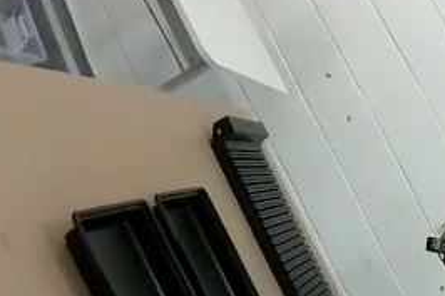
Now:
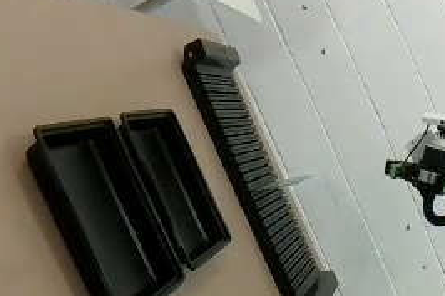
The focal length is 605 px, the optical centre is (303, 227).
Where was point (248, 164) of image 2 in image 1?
[280, 236]
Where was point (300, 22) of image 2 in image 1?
[325, 90]
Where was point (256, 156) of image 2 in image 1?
[288, 227]
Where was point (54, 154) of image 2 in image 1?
[92, 237]
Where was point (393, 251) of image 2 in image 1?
out of view
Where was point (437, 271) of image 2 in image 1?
out of view
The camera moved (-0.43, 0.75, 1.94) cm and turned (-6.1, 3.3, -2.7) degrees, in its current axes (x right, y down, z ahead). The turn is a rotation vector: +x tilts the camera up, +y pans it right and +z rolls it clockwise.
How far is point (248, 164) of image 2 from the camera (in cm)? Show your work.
In image 1: (280, 236)
Lens distortion: small
With the camera's turn undone = (280, 236) rotated by (6.1, -3.3, 2.7) degrees = (246, 169)
Disparity in y = 169 - 164 = 5 px, too small to triangulate
Estimated depth ≈ 97.9 cm
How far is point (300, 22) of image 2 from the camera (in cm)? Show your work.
In image 1: (325, 90)
Lens distortion: too large to triangulate
Estimated depth ≈ 205.9 cm
